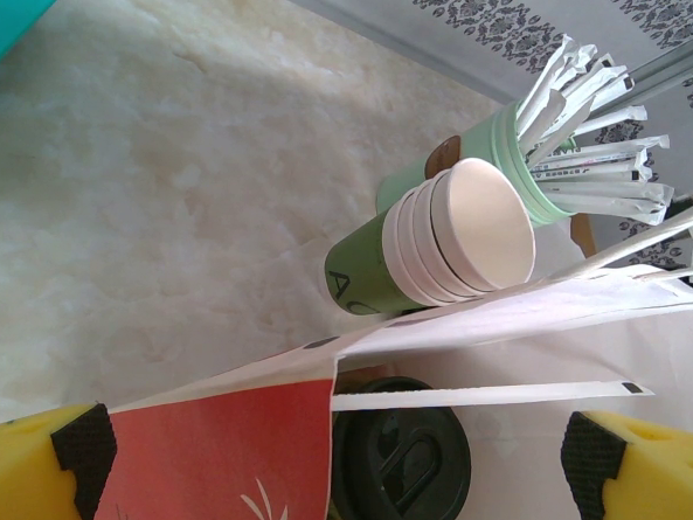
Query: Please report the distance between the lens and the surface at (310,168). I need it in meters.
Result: Somewhere near 0.420 meters.
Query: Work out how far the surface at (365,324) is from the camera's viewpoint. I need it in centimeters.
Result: I'd estimate 41.0 centimeters.
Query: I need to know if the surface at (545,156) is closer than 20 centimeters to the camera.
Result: No.
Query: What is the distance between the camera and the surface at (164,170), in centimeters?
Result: The camera is 33.2 centimeters from the surface at (164,170).
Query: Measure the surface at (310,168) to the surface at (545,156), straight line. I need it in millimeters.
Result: roughly 196 millimeters
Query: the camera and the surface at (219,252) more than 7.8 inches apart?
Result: Yes.
